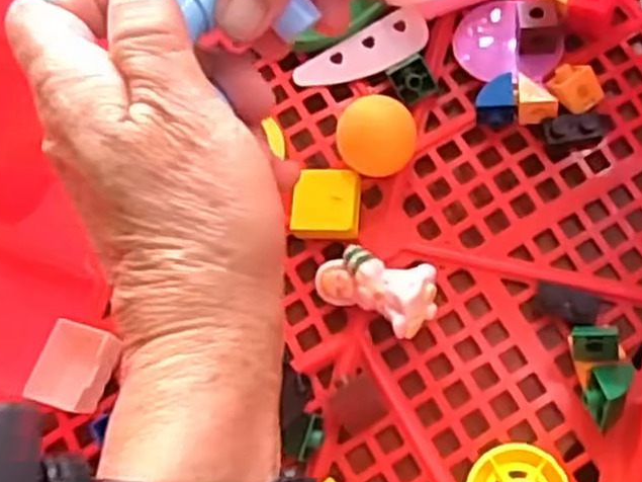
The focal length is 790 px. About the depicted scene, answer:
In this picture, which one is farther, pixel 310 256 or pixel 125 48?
pixel 310 256

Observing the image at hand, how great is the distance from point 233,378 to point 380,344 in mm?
180

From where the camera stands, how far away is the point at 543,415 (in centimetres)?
34.5

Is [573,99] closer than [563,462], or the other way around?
[563,462]

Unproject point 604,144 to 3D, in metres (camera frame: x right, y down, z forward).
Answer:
(0.144, -0.049, 0.378)

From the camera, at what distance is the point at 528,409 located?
1.132 ft

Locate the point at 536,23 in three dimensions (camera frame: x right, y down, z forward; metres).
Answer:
(0.111, -0.111, 0.385)

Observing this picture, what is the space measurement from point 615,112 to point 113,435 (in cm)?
29.2

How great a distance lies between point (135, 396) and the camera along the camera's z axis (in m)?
0.20

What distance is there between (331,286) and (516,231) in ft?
0.30

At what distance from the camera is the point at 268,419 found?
0.20 meters

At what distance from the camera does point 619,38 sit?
39.3cm

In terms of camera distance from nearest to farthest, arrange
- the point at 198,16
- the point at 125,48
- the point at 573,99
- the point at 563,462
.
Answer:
the point at 125,48, the point at 198,16, the point at 563,462, the point at 573,99

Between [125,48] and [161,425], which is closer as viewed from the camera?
[161,425]

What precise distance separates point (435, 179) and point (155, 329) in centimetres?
21.7

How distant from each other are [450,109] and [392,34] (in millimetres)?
51

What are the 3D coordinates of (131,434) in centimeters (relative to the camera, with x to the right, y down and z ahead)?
(-4.0, 4.3, 19.1)

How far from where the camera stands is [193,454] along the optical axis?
0.606ft

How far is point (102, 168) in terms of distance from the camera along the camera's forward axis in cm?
20.9

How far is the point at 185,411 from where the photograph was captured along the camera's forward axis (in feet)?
0.62

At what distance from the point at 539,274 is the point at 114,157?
22.3 centimetres

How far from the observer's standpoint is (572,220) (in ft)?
1.22

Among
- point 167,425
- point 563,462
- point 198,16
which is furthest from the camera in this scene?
point 563,462
